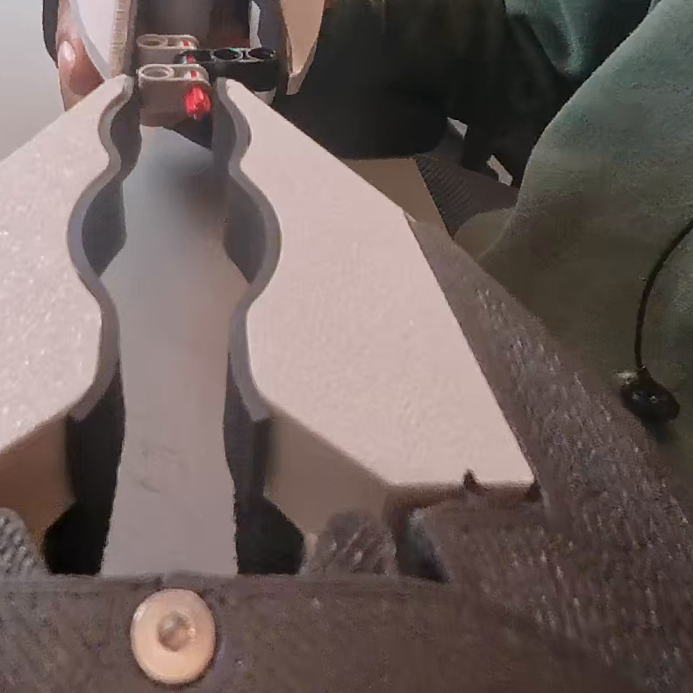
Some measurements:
the point at (616, 243) depth from viewpoint ... 10.6 inches
proximity winner the point at (110, 348) vs the point at (502, 278) ... The point at (110, 348)
the point at (326, 326) range from camera ... 3.3 inches
the point at (5, 651)/the point at (375, 421) farther from lens ... The point at (375, 421)
the point at (301, 147) distance to camera ... 4.2 inches
line length the point at (110, 348) to the point at (326, 326) ... 1.0 inches
the point at (301, 147)–the point at (616, 243) distance ... 7.4 inches
line length the point at (375, 421) to the point at (502, 278) ... 9.4 inches
